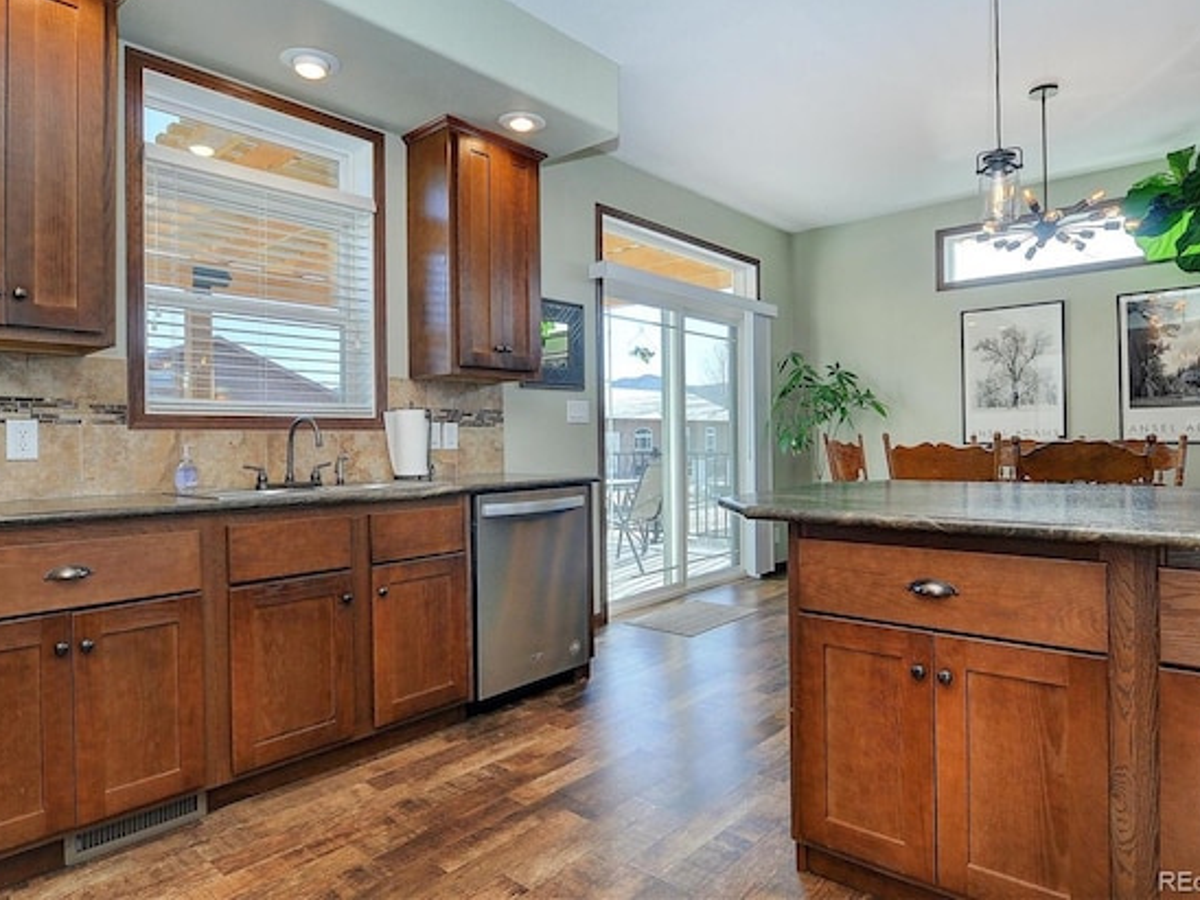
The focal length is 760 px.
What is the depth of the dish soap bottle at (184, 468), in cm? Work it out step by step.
Opposite edges: (186, 443), (186, 494)
Physical span: about 18.0 cm
Apparent span = 494 - 443 = 51 px
Distance = focal length * physical span / apparent span = 760 * 18.0 / 51 = 268.2 cm
